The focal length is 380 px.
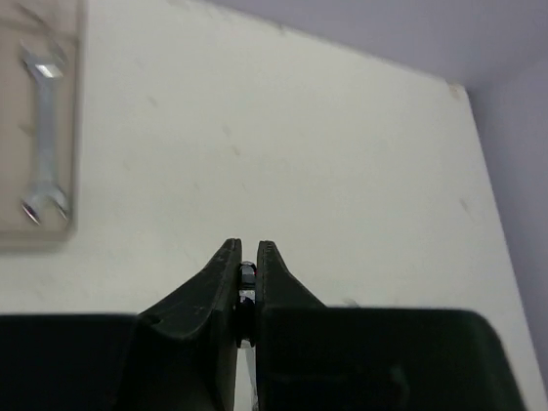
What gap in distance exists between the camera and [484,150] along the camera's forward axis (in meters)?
0.743

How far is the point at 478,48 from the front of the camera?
59.3 centimetres

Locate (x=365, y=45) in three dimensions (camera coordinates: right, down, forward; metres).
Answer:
(0.136, -0.238, 0.568)

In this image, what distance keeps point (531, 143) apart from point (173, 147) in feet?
2.272

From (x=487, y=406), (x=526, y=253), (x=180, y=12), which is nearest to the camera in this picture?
(x=487, y=406)

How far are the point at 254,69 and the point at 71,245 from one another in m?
0.319

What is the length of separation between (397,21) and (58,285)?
1.714 ft

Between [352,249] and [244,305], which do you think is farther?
[352,249]

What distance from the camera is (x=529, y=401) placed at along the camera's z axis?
57.9 centimetres

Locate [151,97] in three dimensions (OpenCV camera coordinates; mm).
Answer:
(-137, -122, 425)

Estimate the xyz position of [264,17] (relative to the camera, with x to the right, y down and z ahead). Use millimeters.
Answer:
(-13, -248, 500)

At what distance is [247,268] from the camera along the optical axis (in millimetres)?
131

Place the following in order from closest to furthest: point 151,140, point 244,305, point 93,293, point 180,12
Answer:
point 244,305 < point 93,293 < point 151,140 < point 180,12

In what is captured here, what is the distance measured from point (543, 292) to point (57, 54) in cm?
83.2

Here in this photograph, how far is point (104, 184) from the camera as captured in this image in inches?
14.60

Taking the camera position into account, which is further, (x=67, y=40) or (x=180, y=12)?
(x=180, y=12)

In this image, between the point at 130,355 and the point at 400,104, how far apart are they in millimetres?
672

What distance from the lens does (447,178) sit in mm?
647

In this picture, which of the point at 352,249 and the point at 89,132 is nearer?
the point at 89,132

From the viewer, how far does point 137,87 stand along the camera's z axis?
42.0 centimetres

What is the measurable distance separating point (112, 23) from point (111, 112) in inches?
4.49

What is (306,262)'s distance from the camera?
458 mm

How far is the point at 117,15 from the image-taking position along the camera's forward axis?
1.421 ft
